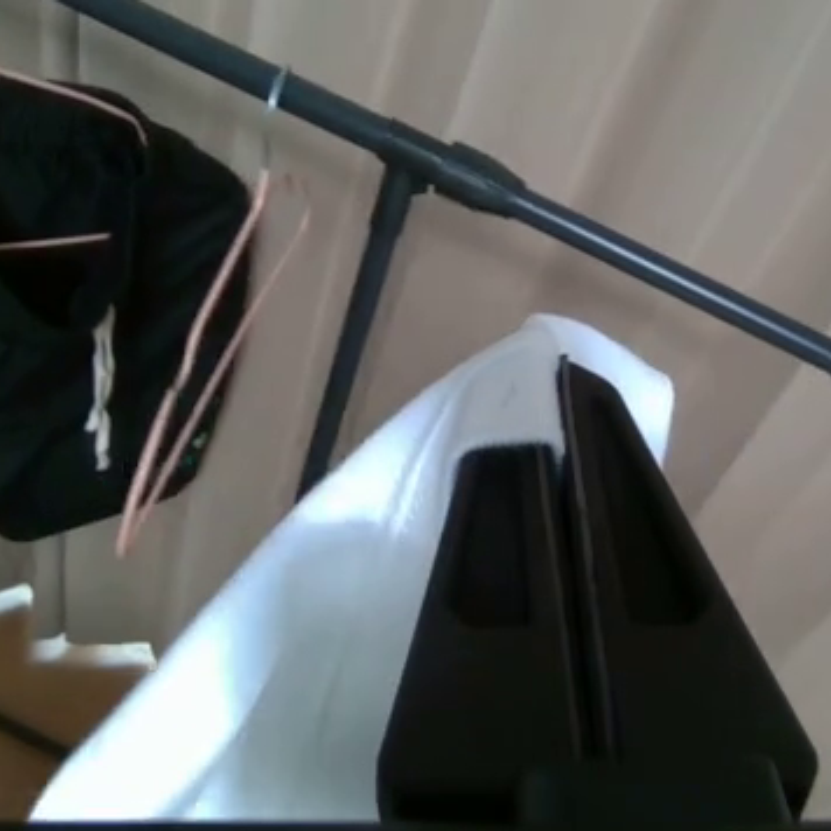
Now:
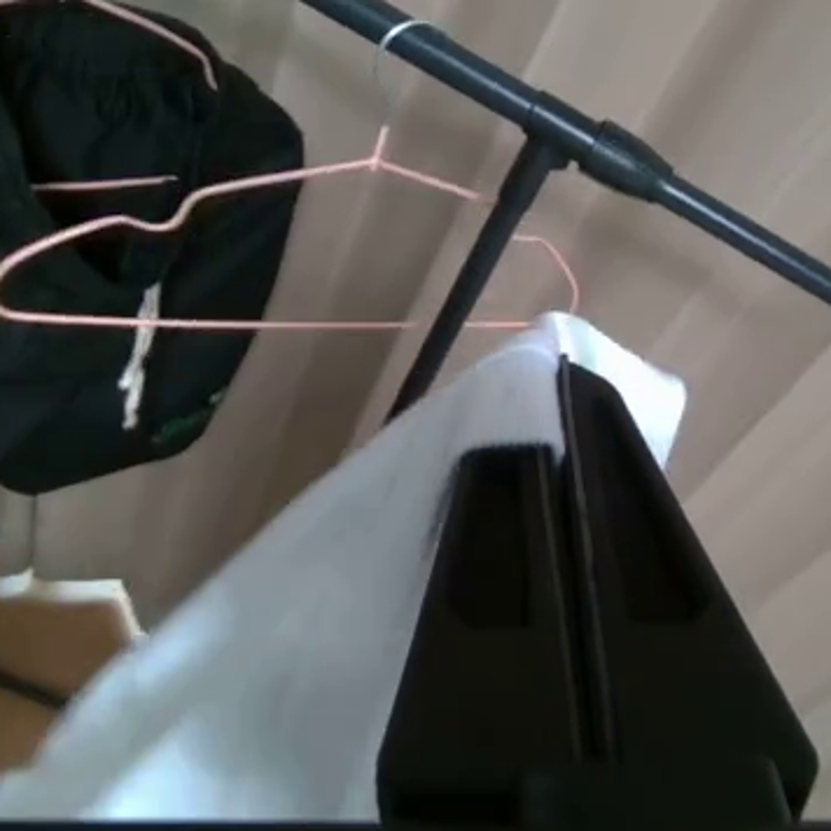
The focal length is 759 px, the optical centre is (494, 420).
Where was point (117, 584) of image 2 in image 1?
[146, 647]
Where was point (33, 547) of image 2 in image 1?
[64, 610]
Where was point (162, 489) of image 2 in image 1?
[174, 546]
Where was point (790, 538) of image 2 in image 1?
[789, 580]
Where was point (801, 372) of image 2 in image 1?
[770, 400]
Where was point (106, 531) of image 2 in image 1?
[133, 591]
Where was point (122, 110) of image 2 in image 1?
[68, 179]
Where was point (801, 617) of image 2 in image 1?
[816, 668]
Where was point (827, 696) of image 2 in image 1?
out of view
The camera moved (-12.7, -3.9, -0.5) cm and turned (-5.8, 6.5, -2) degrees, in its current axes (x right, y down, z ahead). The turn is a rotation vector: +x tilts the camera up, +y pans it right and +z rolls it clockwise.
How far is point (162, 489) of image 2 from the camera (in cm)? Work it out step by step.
In image 1: (174, 546)
Lens distortion: small
Corrected for the turn = (174, 546) rotated by (5.8, -6.5, 2) degrees = (68, 460)
Parallax in x = 68 - 162 = -94 px
Pixels from centre = 68 - 494 = -426 px
Depth = (focal length * move right - pixels from centre * move ahead) / parallax = (759 * (-12.7) - (-426) * (-0.5)) / (-94) = (-9639.3 - 213) / (-94) = -9852.3 / (-94) = 104.8 cm
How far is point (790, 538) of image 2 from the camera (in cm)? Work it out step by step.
In image 1: (789, 580)
Lens distortion: small
Corrected for the turn = (789, 580) rotated by (5.8, -6.5, 2) degrees = (686, 505)
Parallax in x = 686 - 790 = -104 px
Pixels from centre = 686 - 494 = 192 px
Depth = (focal length * move right - pixels from centre * move ahead) / parallax = (759 * (-12.7) - 192 * (-0.5)) / (-104) = (-9639.3 - (-96)) / (-104) = -9543.3 / (-104) = 91.8 cm
